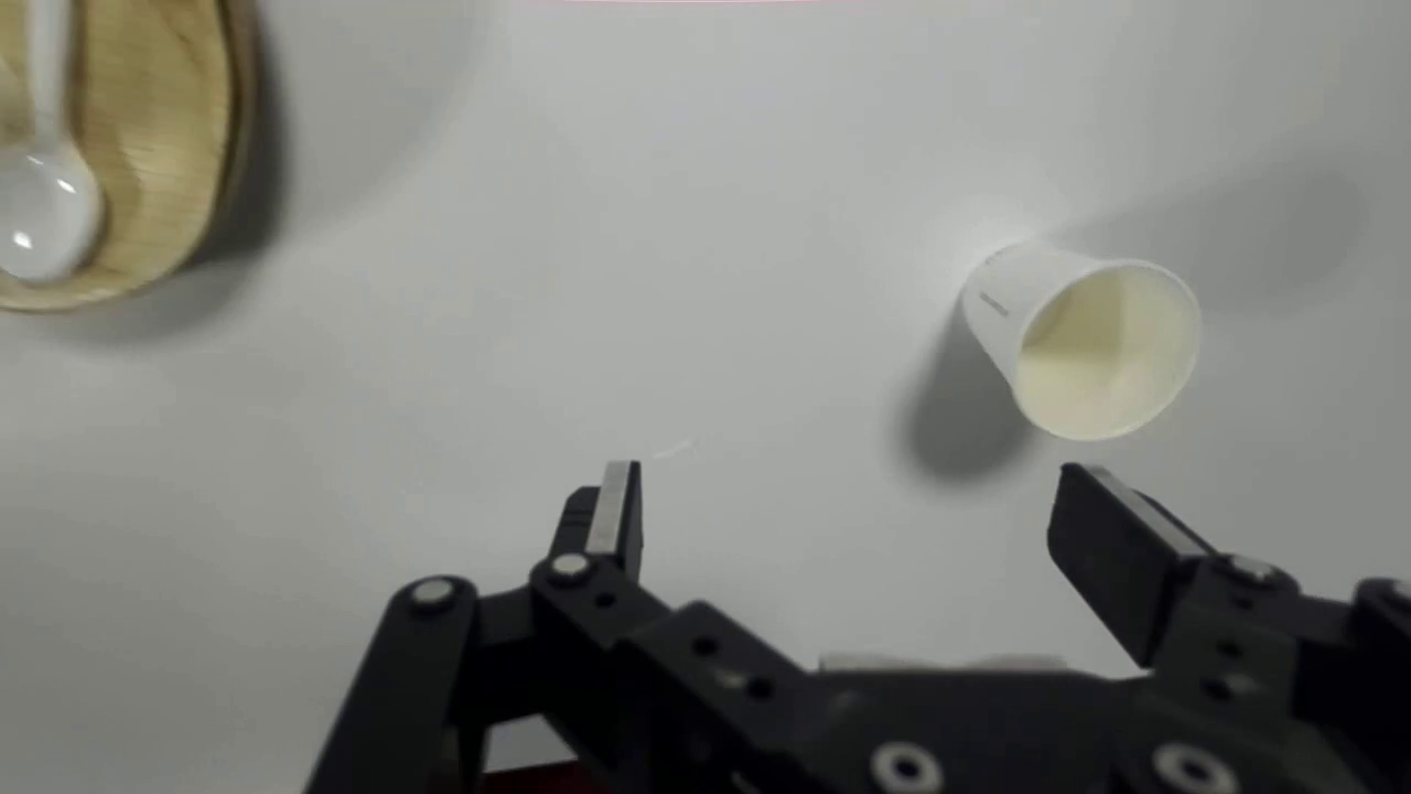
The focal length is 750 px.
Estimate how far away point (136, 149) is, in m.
0.320
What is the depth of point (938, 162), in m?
0.365
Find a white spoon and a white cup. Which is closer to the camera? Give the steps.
White spoon: at (51, 194), depth: about 32.3 cm
White cup: at (1085, 323), depth: about 37.6 cm
Depths: 32.3 < 37.6
Closer: white spoon
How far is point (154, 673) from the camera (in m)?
0.467
